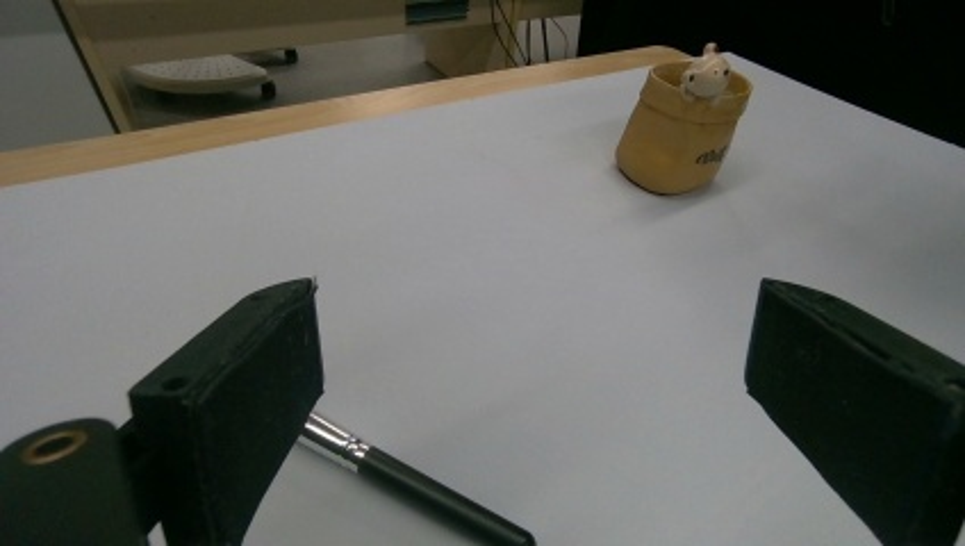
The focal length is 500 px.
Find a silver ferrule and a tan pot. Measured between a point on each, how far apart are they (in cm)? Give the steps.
Silver ferrule: at (326, 437), depth ≈ 20.8 cm
Tan pot: at (679, 133), depth ≈ 34.4 cm
Difference in the image plane ≈ 26.4 cm
Depth difference = 34.4 - 20.8 = 13.6 cm
Distance = √(difference in the image plane² + depth difference²) = √(26.4² + 13.6²) = 29.7 cm
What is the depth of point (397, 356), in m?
0.25
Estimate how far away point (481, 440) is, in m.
0.22
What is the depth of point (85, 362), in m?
0.23
